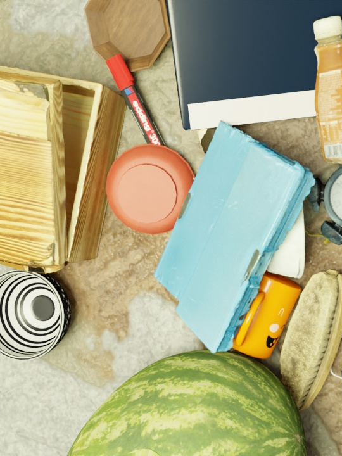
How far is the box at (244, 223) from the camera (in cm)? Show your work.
Opposite edges: (270, 148), (182, 320)
True span ≈ 22.8 cm
Apparent span = √((270 - 182)² + (320 - 148)²) = 193 px
Focal length ≈ 580 px
Distance = focal length × true span / apparent span = 580 × 22.8 / 193 = 68.5 cm
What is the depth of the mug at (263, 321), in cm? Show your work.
Opposite edges: (285, 277), (249, 356)
True span ≈ 10.6 cm
Apparent span = √((285 - 249)² + (356 - 277)²) = 87 px
Distance = focal length × true span / apparent span = 580 × 10.6 / 87 = 70.7 cm
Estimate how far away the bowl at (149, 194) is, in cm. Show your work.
Opposite edges: (149, 144), (149, 234)
True span ≈ 11.8 cm
Apparent span = 234 - 144 = 90 px
Distance = focal length × true span / apparent span = 580 × 11.8 / 90 = 76.0 cm
